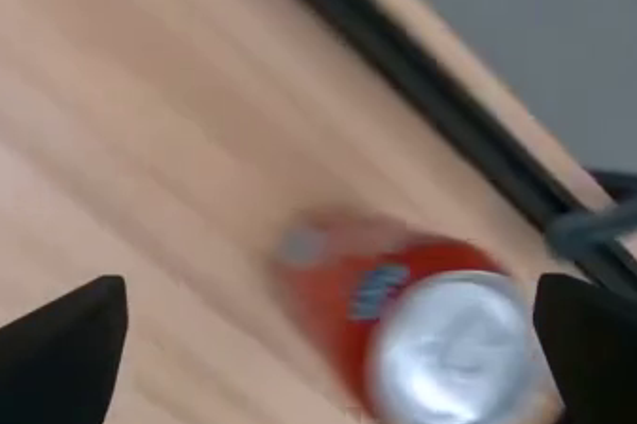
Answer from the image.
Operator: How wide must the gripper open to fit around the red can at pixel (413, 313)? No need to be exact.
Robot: 6 centimeters.
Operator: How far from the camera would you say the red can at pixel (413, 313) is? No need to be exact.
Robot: 18 centimeters.
